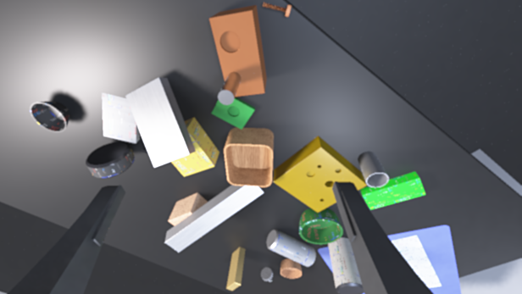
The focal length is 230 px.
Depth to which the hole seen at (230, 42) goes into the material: 0.6 cm
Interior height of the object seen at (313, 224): 3.7 cm
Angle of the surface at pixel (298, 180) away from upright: 90°
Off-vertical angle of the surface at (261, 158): 90°
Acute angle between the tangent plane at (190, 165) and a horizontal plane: 0°
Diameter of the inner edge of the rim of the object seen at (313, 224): 9.2 cm
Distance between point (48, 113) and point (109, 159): 17.1 cm
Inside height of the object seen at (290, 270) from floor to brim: 2.3 cm
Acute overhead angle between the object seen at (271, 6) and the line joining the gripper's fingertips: 13°
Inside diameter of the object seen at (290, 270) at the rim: 6.2 cm
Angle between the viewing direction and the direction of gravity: 38°
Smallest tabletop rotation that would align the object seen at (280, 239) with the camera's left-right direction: 34°
